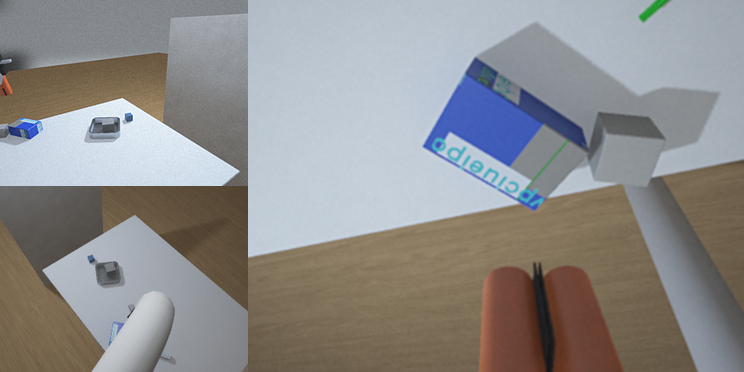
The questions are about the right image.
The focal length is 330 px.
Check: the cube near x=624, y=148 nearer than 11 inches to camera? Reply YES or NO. YES
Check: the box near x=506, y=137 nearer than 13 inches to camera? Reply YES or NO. YES
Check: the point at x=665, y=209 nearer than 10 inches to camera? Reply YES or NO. NO
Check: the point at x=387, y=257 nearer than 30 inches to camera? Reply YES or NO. NO
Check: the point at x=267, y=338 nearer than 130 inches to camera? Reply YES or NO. YES
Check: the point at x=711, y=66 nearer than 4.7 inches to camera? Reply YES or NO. NO
